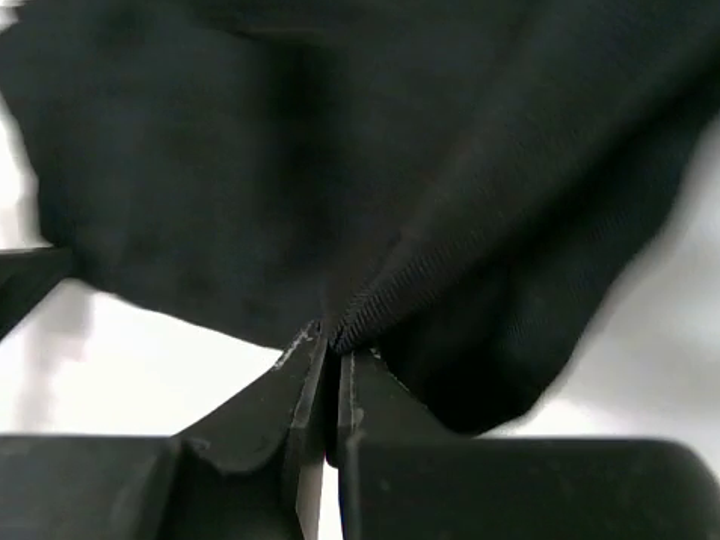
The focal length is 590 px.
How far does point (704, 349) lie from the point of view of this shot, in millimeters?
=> 217 mm
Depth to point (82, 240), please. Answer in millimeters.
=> 369 mm
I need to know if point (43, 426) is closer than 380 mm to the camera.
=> Nope
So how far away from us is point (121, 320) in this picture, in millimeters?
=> 391 mm
